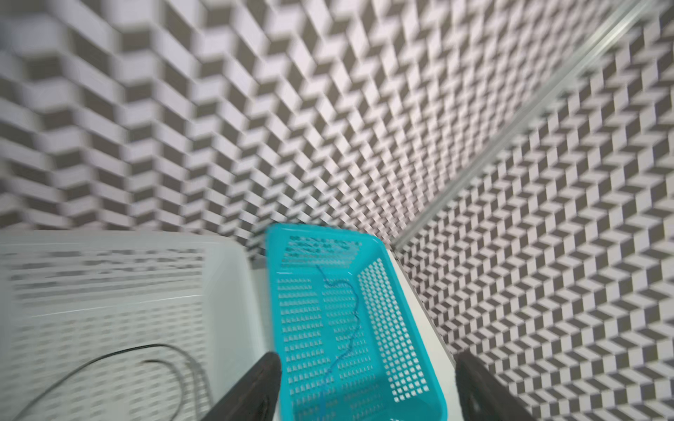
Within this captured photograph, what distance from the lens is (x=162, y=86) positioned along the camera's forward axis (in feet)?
0.689

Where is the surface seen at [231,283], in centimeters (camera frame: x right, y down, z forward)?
(-19.0, 7.7, 34.4)

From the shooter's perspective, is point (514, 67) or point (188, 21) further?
point (514, 67)

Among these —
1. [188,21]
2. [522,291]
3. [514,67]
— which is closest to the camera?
[188,21]

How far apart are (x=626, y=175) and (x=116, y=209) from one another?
2.527 feet

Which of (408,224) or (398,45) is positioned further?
(408,224)

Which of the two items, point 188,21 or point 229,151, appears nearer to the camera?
point 188,21

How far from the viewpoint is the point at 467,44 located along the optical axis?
0.317 m

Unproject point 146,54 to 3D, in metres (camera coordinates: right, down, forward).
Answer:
(-0.174, -0.131, 0.191)

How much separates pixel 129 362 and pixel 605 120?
828mm

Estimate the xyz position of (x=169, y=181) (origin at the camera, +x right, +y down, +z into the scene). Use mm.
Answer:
(-225, -51, 276)

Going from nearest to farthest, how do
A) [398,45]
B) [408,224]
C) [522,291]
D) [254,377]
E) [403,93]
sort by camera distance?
[254,377], [398,45], [403,93], [522,291], [408,224]

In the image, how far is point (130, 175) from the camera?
0.827 feet

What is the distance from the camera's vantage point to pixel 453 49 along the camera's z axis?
0.313m

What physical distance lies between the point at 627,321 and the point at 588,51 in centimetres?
46.6

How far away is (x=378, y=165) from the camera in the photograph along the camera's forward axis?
0.427m

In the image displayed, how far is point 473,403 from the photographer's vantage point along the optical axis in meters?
0.078

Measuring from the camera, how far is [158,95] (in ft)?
0.702

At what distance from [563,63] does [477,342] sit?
0.609 meters

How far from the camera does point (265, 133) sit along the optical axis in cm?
28.5

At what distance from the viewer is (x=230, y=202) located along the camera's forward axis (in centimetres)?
33.5

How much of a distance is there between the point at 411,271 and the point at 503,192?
1.122 feet

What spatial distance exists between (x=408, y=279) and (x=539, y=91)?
538 mm
